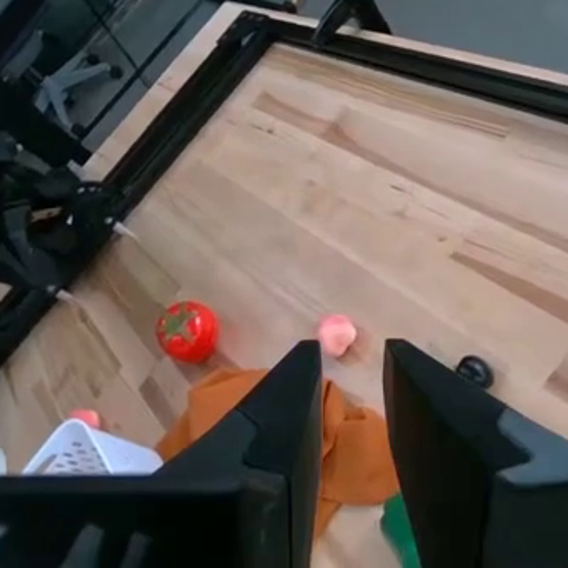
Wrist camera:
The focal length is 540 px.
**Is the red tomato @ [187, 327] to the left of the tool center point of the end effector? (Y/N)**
Y

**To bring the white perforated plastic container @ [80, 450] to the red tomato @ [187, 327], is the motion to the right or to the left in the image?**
right

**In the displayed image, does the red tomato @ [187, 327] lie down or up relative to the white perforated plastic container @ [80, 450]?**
up

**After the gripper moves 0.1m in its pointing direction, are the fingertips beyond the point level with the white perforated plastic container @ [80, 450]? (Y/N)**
N

